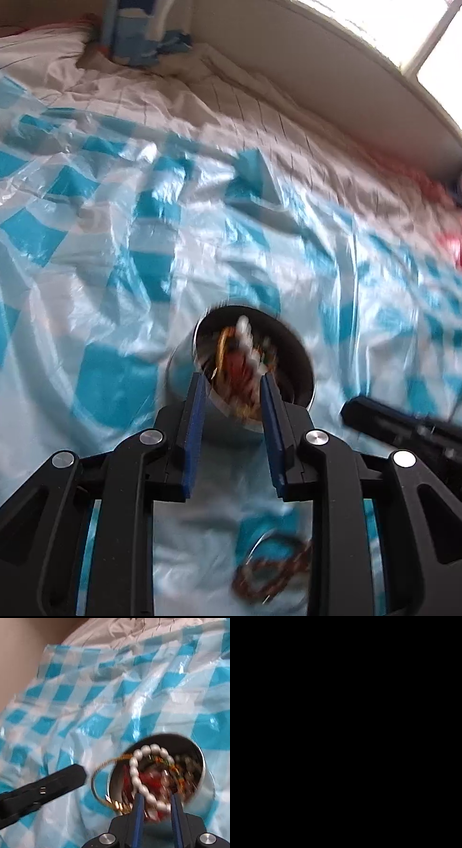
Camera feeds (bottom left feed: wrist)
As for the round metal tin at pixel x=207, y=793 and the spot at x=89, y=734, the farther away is the spot at x=89, y=734.
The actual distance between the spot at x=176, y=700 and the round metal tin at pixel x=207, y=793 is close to 16.9 centimeters.
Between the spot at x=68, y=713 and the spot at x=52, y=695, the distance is 10.2 centimeters.
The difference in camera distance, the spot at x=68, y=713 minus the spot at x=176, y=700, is 22.7 centimeters.
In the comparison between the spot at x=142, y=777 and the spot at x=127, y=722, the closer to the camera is the spot at x=142, y=777.
